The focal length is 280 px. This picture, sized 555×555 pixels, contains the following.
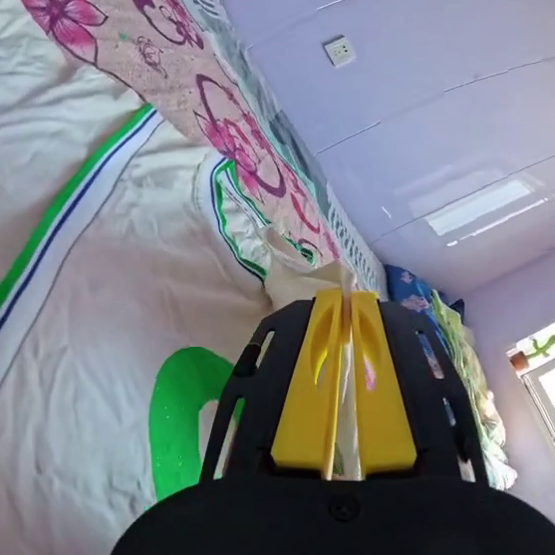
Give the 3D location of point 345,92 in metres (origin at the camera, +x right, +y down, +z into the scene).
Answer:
(0.327, -1.072, 1.400)

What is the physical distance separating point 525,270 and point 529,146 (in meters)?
1.114

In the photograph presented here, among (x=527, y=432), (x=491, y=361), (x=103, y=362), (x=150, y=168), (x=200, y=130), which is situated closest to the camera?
(x=103, y=362)

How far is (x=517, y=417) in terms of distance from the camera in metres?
1.204

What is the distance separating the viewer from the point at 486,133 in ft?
4.436

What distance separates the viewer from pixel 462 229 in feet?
5.827

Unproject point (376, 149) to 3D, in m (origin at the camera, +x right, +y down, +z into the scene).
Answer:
(0.568, -0.798, 1.565)

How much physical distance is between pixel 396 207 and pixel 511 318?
1.305 metres

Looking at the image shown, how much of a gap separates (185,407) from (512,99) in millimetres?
2217

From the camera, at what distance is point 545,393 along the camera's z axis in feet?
3.999

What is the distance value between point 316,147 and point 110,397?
1709mm

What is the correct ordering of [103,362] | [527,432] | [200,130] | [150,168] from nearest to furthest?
[103,362] < [150,168] < [200,130] < [527,432]

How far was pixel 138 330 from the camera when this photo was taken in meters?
0.223

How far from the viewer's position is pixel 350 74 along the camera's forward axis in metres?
1.337

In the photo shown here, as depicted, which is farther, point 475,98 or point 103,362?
point 475,98

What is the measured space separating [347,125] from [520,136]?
122.7 centimetres

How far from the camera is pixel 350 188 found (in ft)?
5.668

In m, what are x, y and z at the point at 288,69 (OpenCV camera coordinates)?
(-0.008, -1.170, 1.370)

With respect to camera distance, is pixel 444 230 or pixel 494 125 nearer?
pixel 494 125

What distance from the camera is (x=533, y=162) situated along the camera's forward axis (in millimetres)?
1368

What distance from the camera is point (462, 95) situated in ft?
4.138

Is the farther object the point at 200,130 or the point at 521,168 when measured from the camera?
the point at 521,168

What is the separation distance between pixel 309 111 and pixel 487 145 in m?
1.195
